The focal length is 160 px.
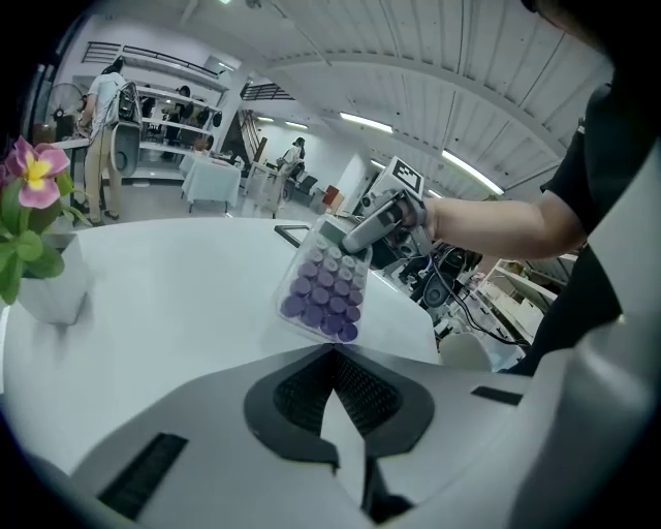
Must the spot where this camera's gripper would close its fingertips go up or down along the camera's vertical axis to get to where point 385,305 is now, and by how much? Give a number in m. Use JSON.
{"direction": "down", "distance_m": 0.056}

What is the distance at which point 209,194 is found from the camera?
1596 millimetres

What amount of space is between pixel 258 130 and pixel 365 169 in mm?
4716

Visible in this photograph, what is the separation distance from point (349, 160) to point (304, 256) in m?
5.235

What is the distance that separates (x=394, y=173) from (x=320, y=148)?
565.6cm

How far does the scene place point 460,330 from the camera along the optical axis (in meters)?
1.635

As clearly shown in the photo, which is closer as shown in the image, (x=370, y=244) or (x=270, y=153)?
(x=370, y=244)

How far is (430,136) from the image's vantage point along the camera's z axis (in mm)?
2262

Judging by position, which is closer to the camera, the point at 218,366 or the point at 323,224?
the point at 218,366

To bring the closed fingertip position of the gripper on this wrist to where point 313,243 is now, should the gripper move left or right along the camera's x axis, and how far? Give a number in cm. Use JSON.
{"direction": "left", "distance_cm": 2.7}

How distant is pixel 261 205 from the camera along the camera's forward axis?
3.044 metres

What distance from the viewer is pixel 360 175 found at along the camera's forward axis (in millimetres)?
4975

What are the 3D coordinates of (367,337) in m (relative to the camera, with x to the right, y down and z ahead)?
(0.067, 0.133, 0.265)

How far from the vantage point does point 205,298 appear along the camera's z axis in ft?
0.545

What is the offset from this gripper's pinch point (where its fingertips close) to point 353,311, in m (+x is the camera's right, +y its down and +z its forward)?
(0.015, -0.008, 0.037)

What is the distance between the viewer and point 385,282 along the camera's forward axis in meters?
0.523

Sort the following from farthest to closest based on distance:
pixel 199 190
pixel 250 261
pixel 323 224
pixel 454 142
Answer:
pixel 454 142, pixel 199 190, pixel 250 261, pixel 323 224

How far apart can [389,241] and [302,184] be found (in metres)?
5.187

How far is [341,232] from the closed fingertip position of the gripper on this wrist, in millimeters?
131

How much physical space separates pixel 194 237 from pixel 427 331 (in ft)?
1.994

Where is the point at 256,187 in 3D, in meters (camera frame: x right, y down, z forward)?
(-1.648, -1.733, 3.092)

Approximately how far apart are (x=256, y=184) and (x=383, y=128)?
9.457 ft

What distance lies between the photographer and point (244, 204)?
2.642m

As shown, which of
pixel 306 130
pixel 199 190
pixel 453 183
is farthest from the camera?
pixel 306 130

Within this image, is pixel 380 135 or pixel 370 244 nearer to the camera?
pixel 370 244

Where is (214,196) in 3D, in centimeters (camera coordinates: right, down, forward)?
(-152.6, -89.6, 167.7)

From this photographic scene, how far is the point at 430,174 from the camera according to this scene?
368.6cm
